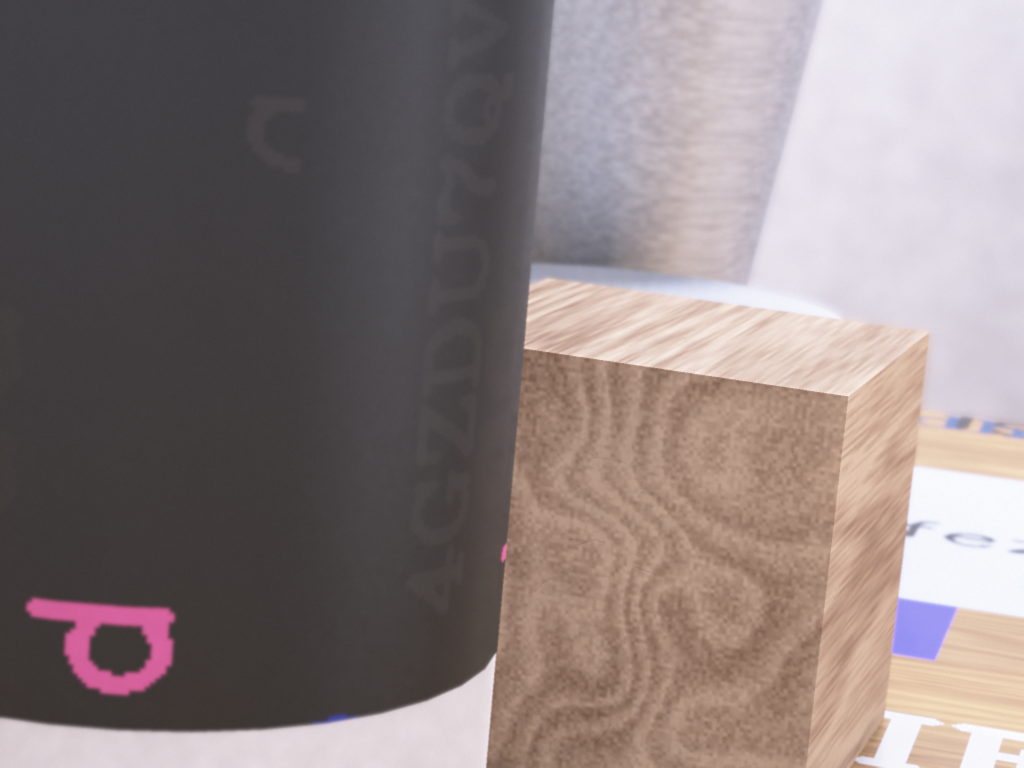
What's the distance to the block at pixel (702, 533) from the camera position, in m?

~0.283 meters

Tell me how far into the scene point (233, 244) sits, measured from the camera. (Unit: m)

~0.180 meters

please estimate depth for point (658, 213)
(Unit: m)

~0.487 meters

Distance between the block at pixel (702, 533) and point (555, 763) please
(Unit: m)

~0.033 meters

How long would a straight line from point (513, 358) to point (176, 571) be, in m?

~0.035 meters

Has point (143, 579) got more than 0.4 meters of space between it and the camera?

no

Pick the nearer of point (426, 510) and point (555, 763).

point (426, 510)

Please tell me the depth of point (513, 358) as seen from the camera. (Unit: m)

~0.203 meters

